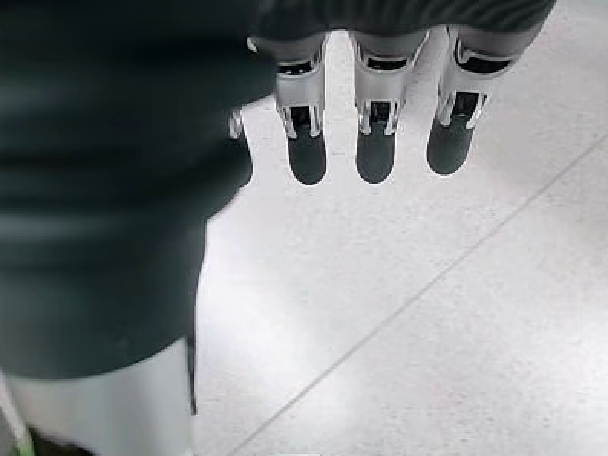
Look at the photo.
1. I want to know how far the spot at x=236, y=361 is from the camera. Give it in centimeters.
57.2 centimeters
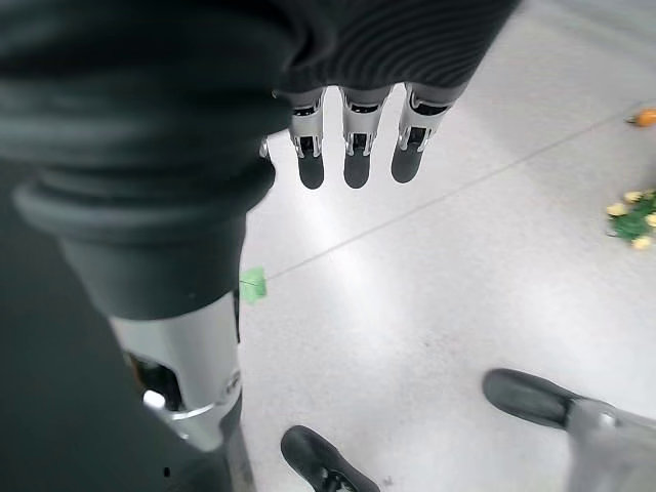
2. I want to know how far the spot at x=293, y=265 is from the camera. Give it in centimeters.
66.4 centimeters
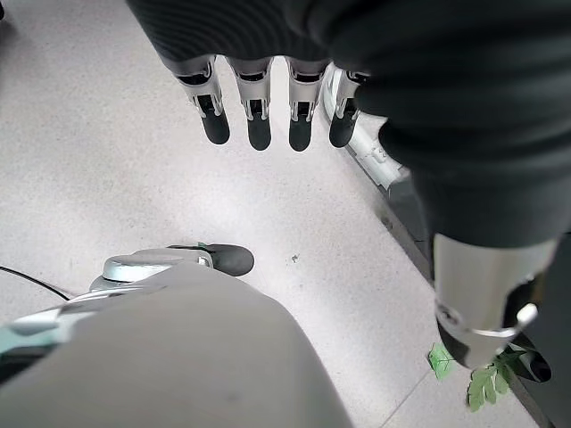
3. I want to know how far the spot at x=22, y=154 is from the camera. Give it in centimeters.
57.8 centimeters
